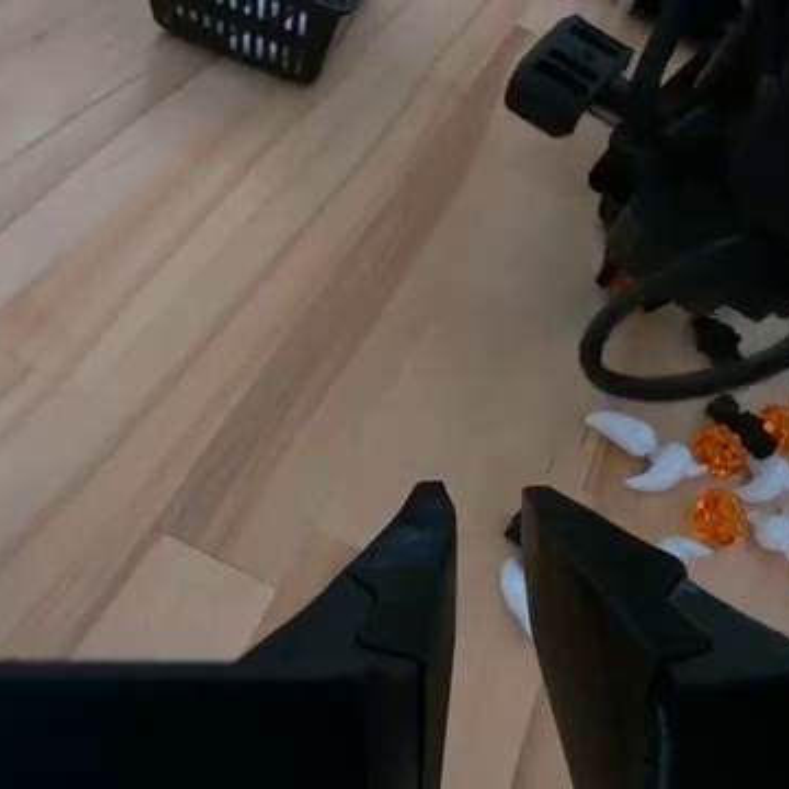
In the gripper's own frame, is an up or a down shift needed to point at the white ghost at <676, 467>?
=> Down.
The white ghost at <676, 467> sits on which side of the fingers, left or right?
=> Right.
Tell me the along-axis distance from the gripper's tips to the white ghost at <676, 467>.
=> Around 0.174 meters.
